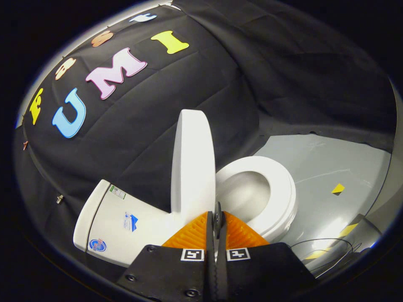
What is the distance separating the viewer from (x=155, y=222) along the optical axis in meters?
0.402

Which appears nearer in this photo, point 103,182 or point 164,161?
point 103,182

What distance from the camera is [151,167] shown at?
0.819 metres

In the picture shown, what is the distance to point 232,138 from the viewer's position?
977mm

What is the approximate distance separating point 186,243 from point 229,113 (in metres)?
0.928

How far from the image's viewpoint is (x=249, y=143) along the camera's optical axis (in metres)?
1.053

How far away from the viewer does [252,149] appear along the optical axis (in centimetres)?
104.4

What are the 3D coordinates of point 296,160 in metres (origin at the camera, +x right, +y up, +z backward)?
(0.538, -0.057, -0.652)

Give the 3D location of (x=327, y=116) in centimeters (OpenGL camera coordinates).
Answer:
(78.9, 27.3, -57.5)

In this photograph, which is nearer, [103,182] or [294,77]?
[103,182]

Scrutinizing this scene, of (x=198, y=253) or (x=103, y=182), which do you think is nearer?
(x=198, y=253)

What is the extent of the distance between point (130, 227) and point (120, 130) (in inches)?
24.10

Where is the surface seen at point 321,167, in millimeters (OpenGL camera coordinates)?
(594, -86, -491)

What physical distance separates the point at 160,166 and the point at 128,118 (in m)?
0.387

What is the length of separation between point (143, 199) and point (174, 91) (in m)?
0.834

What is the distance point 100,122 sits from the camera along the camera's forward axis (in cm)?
64.3

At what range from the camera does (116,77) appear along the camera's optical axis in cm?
59.8

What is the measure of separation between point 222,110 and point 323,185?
2.568ft

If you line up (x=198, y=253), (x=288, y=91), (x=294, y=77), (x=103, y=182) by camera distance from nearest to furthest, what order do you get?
(x=198, y=253) → (x=103, y=182) → (x=294, y=77) → (x=288, y=91)

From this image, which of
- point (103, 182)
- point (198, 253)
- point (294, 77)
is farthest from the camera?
point (294, 77)

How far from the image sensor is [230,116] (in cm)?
91.5

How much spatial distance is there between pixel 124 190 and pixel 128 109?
0.587 meters

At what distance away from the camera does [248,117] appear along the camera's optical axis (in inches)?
38.87
